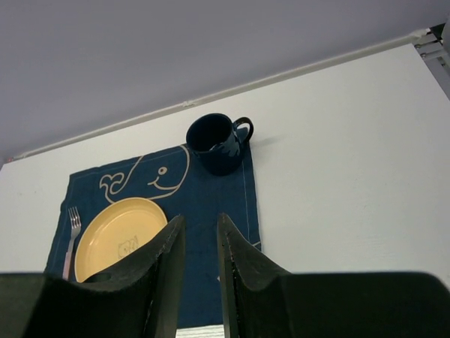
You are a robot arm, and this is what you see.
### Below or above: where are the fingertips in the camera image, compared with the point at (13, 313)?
Above.

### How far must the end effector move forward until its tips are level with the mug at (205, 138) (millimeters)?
348 millimeters forward.

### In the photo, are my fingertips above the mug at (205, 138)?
No.

